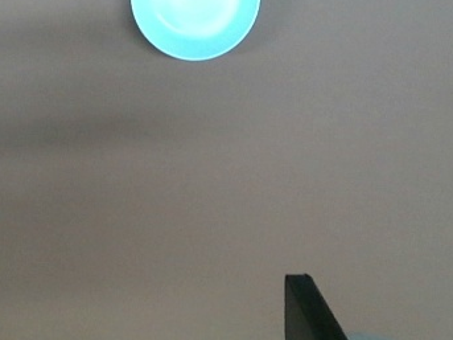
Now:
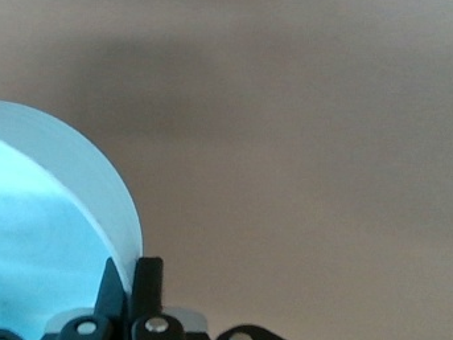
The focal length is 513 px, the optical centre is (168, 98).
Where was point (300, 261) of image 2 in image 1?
[136, 55]
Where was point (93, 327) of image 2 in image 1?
on the gripper
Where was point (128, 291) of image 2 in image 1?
on the gripper
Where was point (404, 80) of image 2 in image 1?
out of view
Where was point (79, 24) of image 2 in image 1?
out of view
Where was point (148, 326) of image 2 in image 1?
on the gripper
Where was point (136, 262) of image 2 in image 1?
on the gripper
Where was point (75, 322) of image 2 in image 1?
on the gripper
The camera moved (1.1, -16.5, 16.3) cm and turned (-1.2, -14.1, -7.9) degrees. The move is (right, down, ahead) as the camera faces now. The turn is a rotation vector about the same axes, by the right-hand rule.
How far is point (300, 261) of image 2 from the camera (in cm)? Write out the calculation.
Same point in image 1: (136, 55)
Lens distortion: small
Corrected for the turn = (136, 55) rotated by (1.2, 14.1, 7.9) degrees = (270, 48)
Parallax in y = 48 - 261 = -213 px
Pixels from centre = 48 - 98 = -50 px
Depth = (focal length * move down - pixels from centre * move ahead) / parallax = (513 * (-16.5) - (-50) * 16.3) / (-213) = (-8464.5 - (-815)) / (-213) = -7649.5 / (-213) = 35.9 cm
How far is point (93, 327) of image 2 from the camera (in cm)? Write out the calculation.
Same point in image 1: it moves with the camera, so can't triangulate
Depth ~ 11.7 cm
